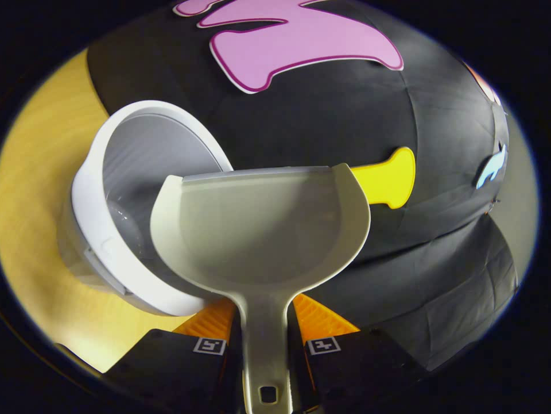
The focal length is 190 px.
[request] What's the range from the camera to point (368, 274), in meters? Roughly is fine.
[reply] Somewhere near 0.55 m.
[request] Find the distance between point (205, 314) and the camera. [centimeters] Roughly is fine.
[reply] About 9 cm from the camera.
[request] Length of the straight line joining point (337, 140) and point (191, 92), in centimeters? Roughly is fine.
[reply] roughly 27 cm
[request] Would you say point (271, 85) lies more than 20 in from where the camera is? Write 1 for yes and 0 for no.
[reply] 0
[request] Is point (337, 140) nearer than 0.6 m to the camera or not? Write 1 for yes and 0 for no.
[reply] 1
